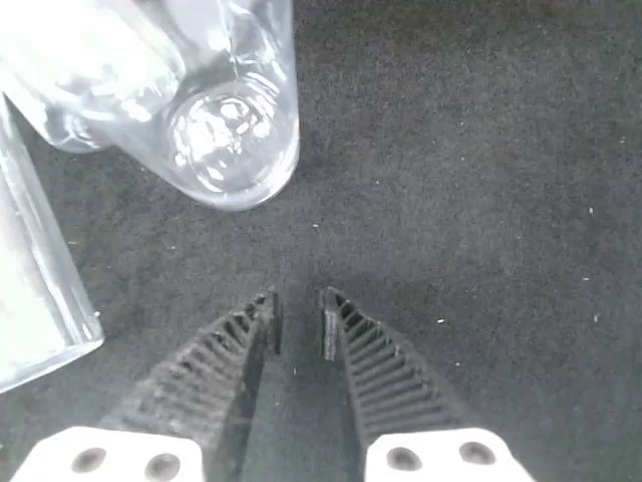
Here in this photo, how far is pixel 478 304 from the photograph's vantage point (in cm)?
15.4

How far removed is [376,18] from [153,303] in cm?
12.6

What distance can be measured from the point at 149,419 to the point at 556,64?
0.548 ft

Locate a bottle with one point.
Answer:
[226, 141]

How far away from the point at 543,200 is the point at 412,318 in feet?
0.199

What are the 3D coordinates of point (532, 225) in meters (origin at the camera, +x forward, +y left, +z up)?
(0.156, -0.074, 0.004)

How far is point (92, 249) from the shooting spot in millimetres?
156

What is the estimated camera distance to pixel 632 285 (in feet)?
0.507

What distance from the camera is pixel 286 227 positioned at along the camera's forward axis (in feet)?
0.514

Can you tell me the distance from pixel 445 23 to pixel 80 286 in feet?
0.510

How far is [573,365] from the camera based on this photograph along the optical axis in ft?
0.501

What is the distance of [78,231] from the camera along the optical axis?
0.157 meters

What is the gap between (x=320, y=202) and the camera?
157 mm

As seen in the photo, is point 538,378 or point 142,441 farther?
point 538,378

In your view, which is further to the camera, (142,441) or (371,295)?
(371,295)

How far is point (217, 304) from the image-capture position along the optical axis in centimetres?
15.6

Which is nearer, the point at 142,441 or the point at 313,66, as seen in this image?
the point at 142,441

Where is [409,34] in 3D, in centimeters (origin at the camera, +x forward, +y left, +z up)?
(16.1, -3.3, 7.1)
